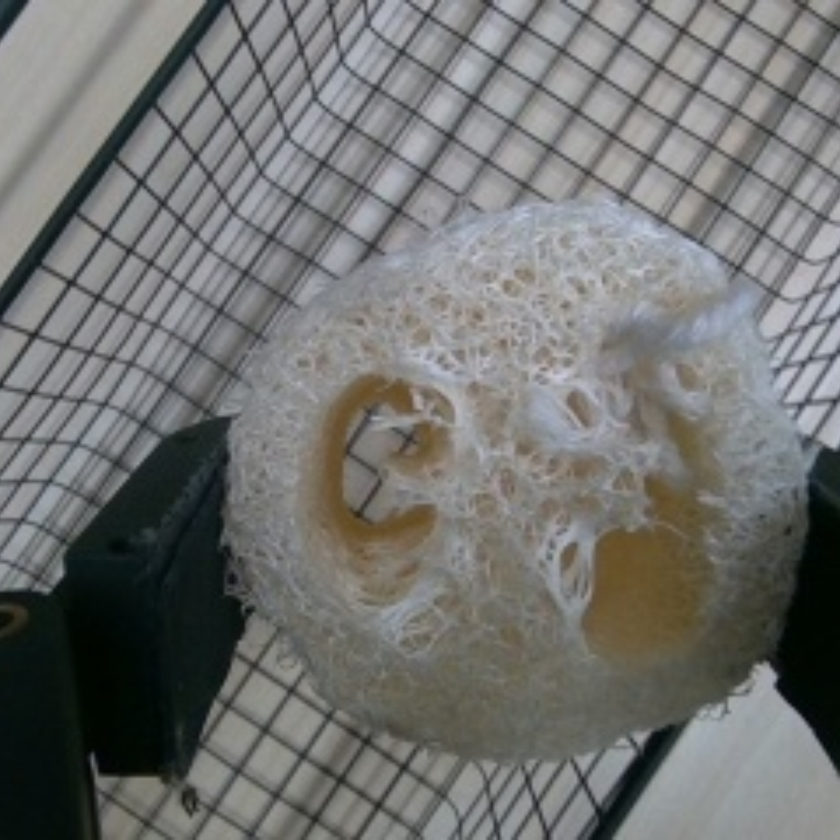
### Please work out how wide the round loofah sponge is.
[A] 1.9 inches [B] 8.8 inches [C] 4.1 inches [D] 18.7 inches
[A] 1.9 inches

